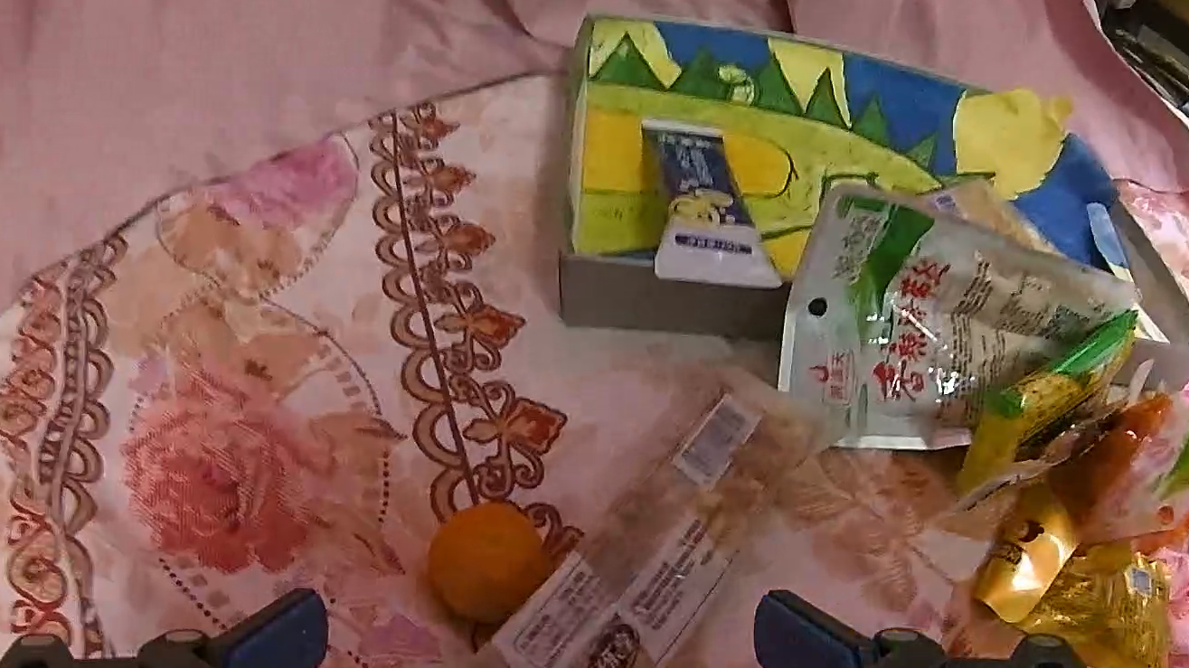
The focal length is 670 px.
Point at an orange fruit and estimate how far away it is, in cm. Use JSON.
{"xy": [488, 561], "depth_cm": 18.6}
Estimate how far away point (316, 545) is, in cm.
19.9
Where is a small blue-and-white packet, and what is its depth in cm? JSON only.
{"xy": [696, 195], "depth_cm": 26.3}
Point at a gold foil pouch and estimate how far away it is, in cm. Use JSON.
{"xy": [1099, 602], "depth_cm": 18.7}
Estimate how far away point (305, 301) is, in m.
0.260
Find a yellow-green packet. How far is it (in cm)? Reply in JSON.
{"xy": [1035, 412], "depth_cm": 18.7}
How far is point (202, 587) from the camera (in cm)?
19.0
